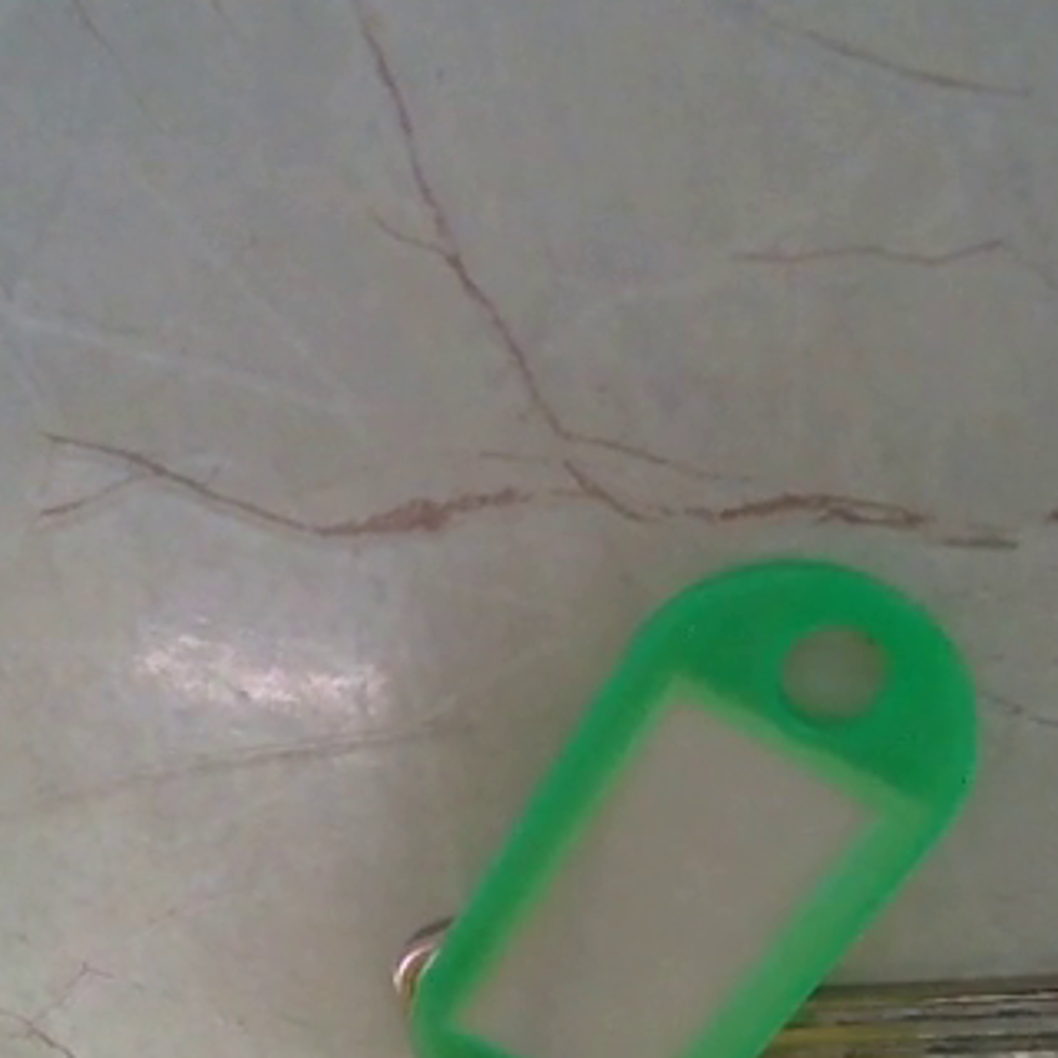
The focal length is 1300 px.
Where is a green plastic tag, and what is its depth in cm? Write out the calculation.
Location: (738, 801)
Edges: (551, 774), (834, 957)
Apparent size = √((834 − 551)² + (957 − 774)²) = 337 px
Real size ≈ 2.2 cm
Depth = focal length × real size / apparent size = 1300 × 2.2 / 337 = 8.5 cm
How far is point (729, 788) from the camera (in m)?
0.080
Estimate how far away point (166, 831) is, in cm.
9.4
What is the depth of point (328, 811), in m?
0.090
